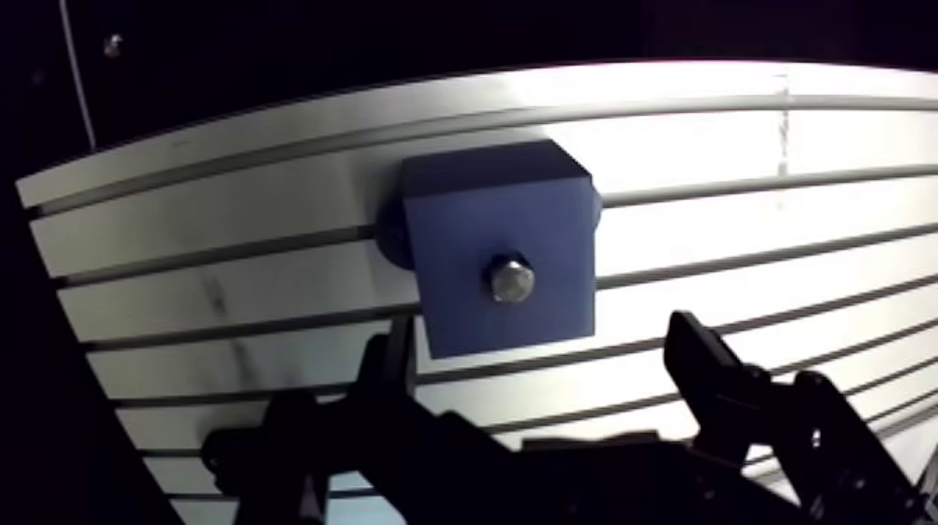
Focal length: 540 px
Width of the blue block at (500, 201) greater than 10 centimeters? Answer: no
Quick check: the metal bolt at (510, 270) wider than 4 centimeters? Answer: no
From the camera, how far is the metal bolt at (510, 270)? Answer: 20.9 centimeters
